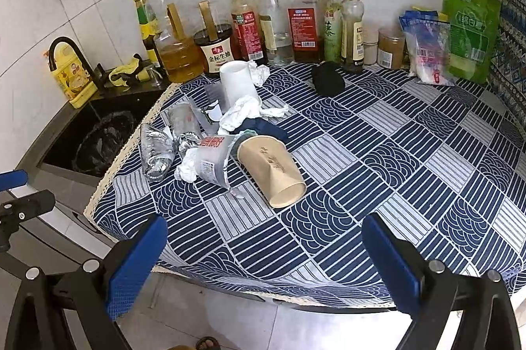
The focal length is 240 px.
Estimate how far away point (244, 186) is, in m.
0.349
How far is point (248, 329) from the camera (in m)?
0.875
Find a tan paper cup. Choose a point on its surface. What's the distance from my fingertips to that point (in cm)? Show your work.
Where the fingertips would meet: pixel (264, 216), depth ≈ 12.9 cm
Tan paper cup: pixel (272, 170), depth ≈ 28.6 cm
Forward = object depth − fingertip depth = 28.6 − 12.9 = 15.7 cm
Right of the fingertips ≈ 1.1 cm
Down from the fingertips ≈ -1.3 cm
Distance = √(forward² + right² + down²) = √(15.7² + 1.1² + (-1.3)²) = 15.8 cm
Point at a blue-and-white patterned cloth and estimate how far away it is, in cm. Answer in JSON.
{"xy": [403, 164], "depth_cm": 31.8}
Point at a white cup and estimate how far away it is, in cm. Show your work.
Position in the image: (237, 82)
Opposite edges: (223, 87), (251, 78)
Size in pixels = √((251 − 223)² + (87 − 78)²) = 29 px
Actual size ≈ 5.3 cm
Depth = focal length × actual size ÷ size in pixels = 240 × 5.3 ÷ 29 = 43.9 cm
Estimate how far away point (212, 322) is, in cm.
91.4
